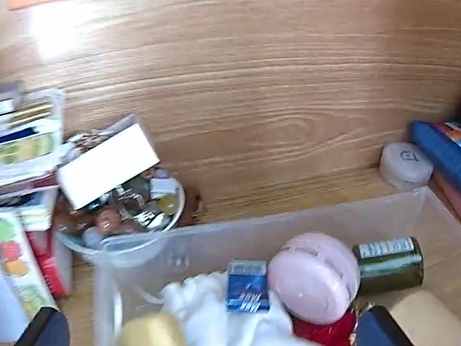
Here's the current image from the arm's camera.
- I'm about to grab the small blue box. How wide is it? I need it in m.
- About 0.026 m
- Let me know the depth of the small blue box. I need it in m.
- About 0.232 m
